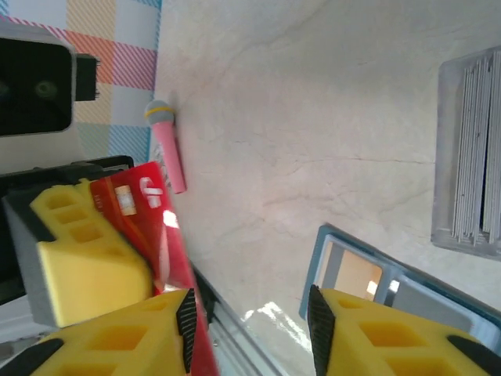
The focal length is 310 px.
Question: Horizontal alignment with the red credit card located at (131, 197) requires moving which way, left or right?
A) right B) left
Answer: B)

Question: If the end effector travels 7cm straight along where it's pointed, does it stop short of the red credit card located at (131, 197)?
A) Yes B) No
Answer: B)

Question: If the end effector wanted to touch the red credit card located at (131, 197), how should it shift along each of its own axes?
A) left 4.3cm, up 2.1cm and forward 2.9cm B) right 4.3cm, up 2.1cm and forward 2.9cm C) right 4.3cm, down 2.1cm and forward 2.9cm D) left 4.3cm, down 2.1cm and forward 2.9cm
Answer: A)

